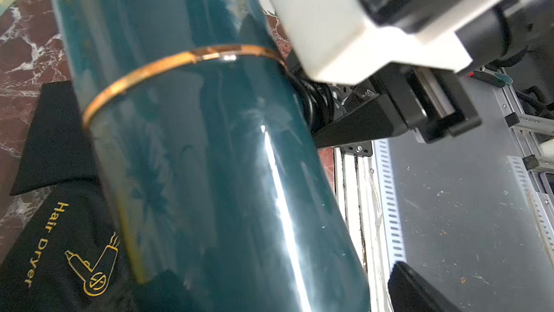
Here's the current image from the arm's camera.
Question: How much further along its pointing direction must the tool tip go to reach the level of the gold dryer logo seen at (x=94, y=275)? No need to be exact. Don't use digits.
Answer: Thirteen centimetres.

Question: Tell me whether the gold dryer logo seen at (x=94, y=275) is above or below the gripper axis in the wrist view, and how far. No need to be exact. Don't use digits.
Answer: Down nineteen centimetres.

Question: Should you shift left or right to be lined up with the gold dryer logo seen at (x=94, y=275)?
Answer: Left.

